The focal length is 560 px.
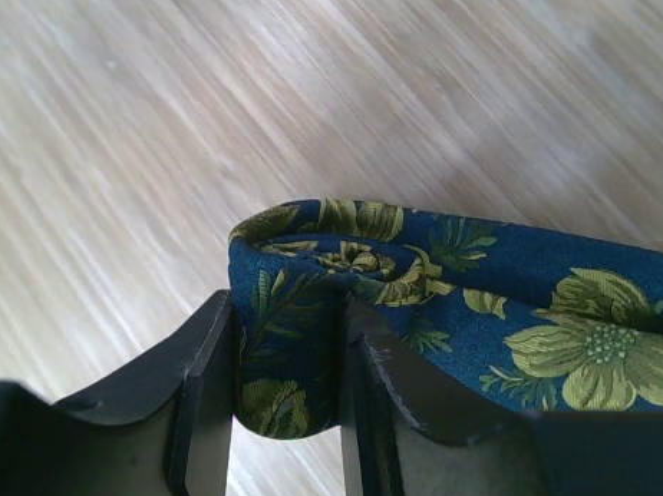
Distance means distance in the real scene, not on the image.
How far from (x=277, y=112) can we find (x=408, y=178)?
0.164ft

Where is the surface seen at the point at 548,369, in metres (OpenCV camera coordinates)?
(0.050, 0.028, 0.133)

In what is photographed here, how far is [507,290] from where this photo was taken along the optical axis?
0.150m

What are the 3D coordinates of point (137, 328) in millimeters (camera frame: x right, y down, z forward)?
(-81, 34, 230)

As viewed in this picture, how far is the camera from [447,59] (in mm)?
160

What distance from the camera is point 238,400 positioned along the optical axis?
126mm

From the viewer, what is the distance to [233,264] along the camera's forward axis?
0.414 feet

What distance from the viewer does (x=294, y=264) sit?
0.122 m

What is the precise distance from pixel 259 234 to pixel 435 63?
0.072 metres

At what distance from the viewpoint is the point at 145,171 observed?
214 millimetres

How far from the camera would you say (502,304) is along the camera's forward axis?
145 mm

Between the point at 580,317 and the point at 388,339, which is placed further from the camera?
the point at 580,317

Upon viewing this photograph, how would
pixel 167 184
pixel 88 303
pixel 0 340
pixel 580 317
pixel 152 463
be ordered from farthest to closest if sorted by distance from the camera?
pixel 0 340
pixel 88 303
pixel 167 184
pixel 580 317
pixel 152 463

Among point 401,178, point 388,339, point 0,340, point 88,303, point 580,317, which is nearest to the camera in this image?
point 388,339

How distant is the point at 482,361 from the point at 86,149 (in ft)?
0.581

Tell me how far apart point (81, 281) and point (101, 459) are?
212 millimetres

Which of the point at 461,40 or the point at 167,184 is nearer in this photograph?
the point at 461,40

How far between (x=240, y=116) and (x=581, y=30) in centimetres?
10.7

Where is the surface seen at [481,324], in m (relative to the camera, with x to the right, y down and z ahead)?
(0.037, 0.019, 0.142)

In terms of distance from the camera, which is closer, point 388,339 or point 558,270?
point 388,339

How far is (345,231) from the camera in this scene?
6.28 inches

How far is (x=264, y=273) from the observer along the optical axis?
4.76 inches

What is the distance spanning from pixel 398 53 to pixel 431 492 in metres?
0.133
